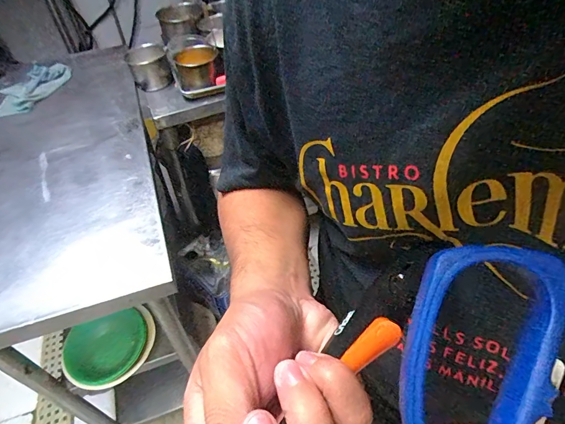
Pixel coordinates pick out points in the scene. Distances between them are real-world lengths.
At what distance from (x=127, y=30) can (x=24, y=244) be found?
1.676m

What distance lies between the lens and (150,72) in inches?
37.79

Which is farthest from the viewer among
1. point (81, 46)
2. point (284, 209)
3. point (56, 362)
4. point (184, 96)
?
point (81, 46)

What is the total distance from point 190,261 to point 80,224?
624mm

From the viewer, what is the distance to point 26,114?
89.2 cm

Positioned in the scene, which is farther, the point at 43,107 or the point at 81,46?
the point at 81,46

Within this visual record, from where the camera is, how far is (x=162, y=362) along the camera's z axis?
81.8cm

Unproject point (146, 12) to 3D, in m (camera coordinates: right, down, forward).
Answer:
(-0.726, -1.058, 1.854)

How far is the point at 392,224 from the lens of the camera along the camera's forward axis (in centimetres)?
24.5

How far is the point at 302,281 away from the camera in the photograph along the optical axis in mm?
250

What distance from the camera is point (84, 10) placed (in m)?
1.684

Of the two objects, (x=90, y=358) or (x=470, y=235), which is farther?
(x=90, y=358)

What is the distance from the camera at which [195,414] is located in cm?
16.2

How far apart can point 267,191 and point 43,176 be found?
1.999 ft

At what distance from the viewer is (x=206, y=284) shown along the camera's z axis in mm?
1130

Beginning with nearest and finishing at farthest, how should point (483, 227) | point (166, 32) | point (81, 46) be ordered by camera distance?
point (483, 227) → point (166, 32) → point (81, 46)

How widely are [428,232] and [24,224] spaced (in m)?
0.683

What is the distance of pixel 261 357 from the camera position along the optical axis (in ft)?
0.524

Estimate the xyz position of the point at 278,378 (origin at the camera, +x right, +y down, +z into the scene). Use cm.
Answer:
(-0.2, 7.3, 15.7)

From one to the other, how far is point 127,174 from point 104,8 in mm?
1649

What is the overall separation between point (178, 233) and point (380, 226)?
3.144 ft

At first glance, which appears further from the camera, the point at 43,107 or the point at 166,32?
the point at 166,32

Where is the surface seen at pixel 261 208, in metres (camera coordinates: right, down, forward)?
(-0.019, -0.003, 0.326)
